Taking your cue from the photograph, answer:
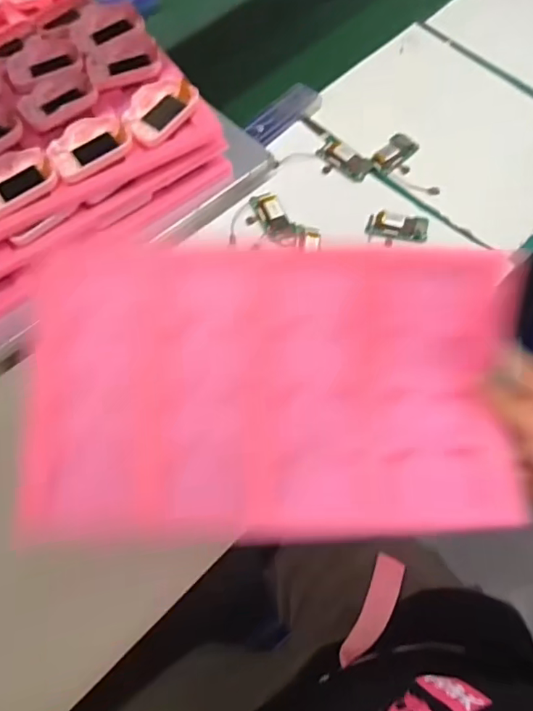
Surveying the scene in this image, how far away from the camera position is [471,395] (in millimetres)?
388

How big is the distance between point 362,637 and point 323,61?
0.796m

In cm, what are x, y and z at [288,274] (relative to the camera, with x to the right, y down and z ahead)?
(1.9, -6.9, 43.7)

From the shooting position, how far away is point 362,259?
0.428 m

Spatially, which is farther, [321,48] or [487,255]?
[321,48]

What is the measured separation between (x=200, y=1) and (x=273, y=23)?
0.461ft

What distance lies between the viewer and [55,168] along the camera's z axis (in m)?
0.530

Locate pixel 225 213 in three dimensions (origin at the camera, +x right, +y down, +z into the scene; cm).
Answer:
(-5.2, -17.8, 64.5)

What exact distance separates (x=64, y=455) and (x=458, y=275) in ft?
1.095

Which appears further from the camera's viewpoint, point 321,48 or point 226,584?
point 321,48

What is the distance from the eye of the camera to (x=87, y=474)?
1.290 ft

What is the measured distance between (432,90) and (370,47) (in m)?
0.149

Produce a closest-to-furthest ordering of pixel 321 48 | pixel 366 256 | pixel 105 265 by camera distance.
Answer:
pixel 366 256
pixel 105 265
pixel 321 48

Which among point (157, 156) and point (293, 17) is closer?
point (157, 156)

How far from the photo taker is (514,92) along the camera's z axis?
0.712m

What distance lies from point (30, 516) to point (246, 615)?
40.7 centimetres

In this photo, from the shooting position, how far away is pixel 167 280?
1.379ft

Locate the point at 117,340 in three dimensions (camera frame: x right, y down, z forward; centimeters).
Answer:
(-11.8, -1.2, 40.6)

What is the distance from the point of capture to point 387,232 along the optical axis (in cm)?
62.6

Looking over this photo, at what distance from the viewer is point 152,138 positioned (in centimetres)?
55.0

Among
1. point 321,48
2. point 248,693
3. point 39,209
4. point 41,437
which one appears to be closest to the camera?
point 41,437

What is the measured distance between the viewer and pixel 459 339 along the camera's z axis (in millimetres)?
394

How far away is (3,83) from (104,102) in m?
0.114
